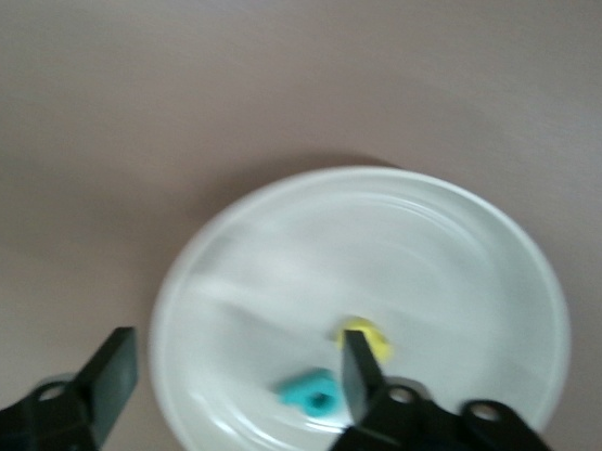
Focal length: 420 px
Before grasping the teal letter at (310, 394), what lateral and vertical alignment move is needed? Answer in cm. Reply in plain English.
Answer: 3 cm right and 6 cm down to line up with the teal letter at (310, 394).
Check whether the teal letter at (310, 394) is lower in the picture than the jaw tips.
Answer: Yes.
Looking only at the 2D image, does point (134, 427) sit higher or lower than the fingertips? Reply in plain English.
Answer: Point (134, 427) is lower in the 2D image.
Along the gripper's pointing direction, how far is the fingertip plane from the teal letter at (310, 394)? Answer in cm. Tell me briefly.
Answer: Approx. 6 cm.
